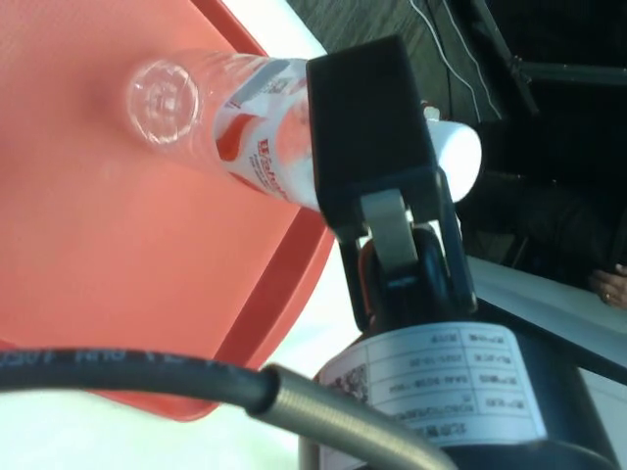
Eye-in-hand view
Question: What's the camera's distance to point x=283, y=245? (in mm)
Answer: About 496 millimetres

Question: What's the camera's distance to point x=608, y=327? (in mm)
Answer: About 1246 millimetres

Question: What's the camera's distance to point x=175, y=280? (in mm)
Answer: About 435 millimetres

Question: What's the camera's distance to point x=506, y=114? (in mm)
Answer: About 2167 millimetres

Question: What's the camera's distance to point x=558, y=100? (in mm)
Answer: About 1916 millimetres

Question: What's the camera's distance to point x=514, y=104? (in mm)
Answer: About 2086 millimetres

